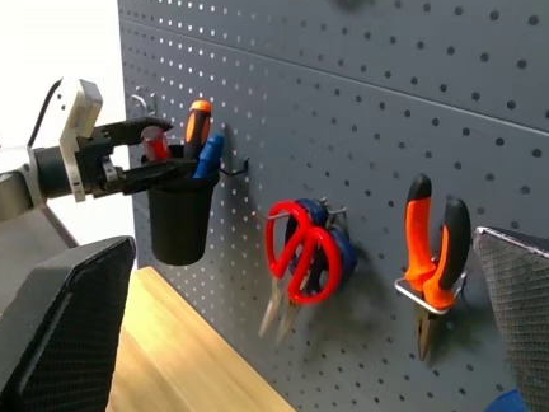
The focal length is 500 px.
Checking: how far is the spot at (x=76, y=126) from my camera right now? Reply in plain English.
Relative to the camera, the spot at (x=76, y=126) sits at a depth of 42.5cm.

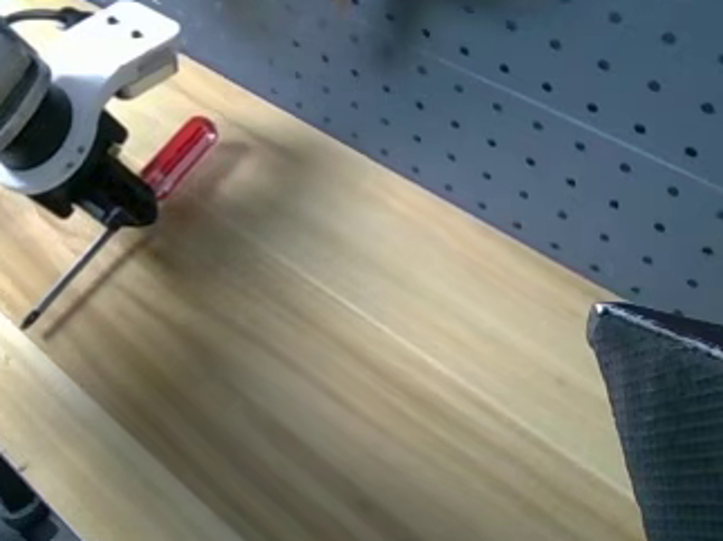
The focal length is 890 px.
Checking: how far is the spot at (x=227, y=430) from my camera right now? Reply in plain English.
Relative to the camera, the spot at (x=227, y=430) sits at a depth of 45.1cm.

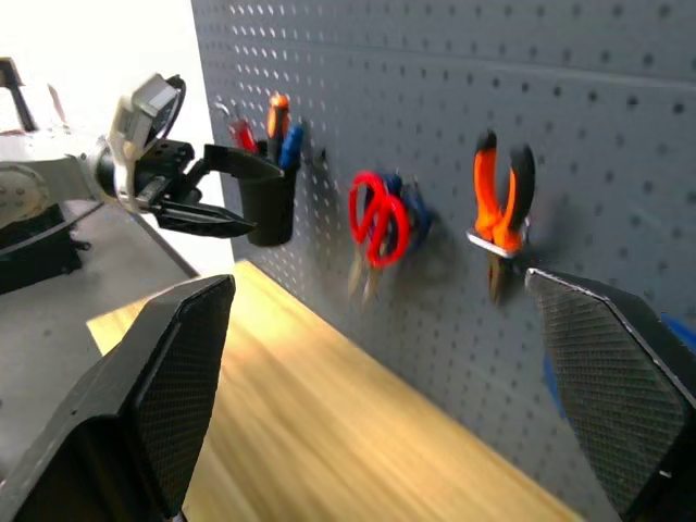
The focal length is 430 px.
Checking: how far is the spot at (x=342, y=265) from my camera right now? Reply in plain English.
Relative to the camera, the spot at (x=342, y=265) sits at a depth of 59.9cm.

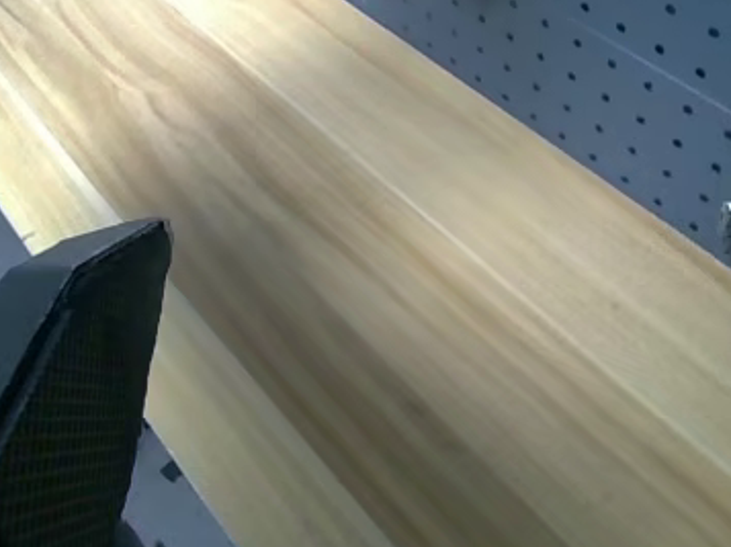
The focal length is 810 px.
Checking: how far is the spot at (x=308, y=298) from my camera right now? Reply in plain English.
Relative to the camera, the spot at (x=308, y=298) sits at a depth of 45.5cm.

